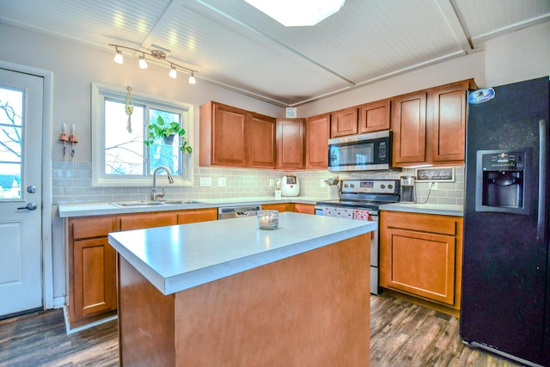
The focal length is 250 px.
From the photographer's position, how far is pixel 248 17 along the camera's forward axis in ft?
6.61

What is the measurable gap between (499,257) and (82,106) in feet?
11.7

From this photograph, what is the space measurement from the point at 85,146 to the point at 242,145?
1.65m

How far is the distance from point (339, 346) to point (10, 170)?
281 cm

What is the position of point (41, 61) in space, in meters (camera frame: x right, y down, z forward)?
(-2.05, -1.07, 2.24)

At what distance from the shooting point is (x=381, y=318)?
2111 millimetres

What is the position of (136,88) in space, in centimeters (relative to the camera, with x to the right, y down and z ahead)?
(-148, -102, 271)

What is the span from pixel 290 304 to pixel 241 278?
10.6 inches

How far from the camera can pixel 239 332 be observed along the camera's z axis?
0.77 m

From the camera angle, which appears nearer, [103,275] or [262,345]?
[262,345]

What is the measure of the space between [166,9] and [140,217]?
5.39 ft

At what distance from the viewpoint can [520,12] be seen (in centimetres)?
195

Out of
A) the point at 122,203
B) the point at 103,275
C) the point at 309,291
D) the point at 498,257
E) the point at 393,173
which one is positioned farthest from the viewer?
the point at 393,173

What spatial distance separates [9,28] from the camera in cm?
210

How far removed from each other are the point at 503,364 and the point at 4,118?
4.07 meters

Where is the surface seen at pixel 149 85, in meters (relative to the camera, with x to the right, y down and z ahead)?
(-1.38, -1.08, 2.80)

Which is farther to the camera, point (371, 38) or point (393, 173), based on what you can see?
point (393, 173)

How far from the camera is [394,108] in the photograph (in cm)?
277

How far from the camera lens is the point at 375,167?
2.84 m

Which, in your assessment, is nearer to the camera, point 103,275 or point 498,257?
point 498,257

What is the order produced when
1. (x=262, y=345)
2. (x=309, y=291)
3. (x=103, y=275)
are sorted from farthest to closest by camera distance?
(x=103, y=275) → (x=309, y=291) → (x=262, y=345)

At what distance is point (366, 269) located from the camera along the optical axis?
1.34 metres

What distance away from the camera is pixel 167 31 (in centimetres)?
217
